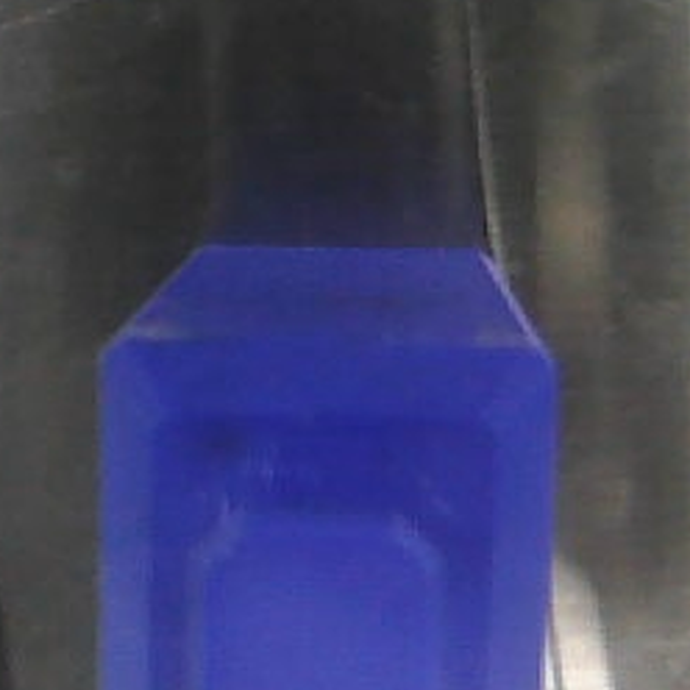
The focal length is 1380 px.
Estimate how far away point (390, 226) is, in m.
0.195
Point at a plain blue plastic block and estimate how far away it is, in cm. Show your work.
Location: (332, 418)
Edges: (104, 509), (552, 509)
Apparent span = 552 − 104 = 448 px
Physical span ≈ 4.3 cm
Depth = focal length × physical span ÷ apparent span = 1380 × 4.3 ÷ 448 = 13.2 cm
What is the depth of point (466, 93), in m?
0.193
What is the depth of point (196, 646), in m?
0.131
